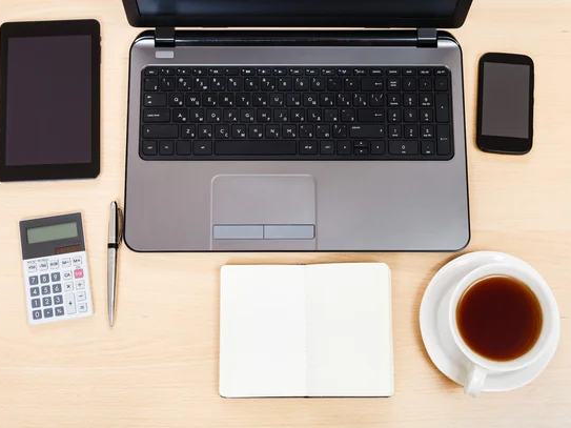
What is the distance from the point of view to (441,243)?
2.23 feet

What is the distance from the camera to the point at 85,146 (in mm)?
707

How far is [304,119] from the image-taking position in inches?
27.7

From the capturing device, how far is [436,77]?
2.34 feet

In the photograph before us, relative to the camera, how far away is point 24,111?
0.70 m

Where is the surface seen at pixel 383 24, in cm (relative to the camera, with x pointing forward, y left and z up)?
(72, -13, 25)

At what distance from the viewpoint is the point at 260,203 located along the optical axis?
689 millimetres

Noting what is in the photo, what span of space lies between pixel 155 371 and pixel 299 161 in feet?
1.02

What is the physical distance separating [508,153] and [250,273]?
1.20 feet

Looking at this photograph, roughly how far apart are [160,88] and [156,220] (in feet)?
0.56

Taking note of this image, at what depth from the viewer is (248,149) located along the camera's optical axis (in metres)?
0.70

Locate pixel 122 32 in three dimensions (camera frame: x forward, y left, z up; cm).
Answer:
(74, 22, 24)

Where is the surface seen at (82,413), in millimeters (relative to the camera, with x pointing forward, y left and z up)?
(660, 243, -239)

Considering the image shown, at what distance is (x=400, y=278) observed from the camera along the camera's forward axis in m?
0.69

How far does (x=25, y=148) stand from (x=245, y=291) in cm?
33

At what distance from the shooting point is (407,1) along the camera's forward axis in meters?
0.69

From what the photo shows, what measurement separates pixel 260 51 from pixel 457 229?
1.11 feet

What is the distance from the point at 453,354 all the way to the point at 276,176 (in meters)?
0.30
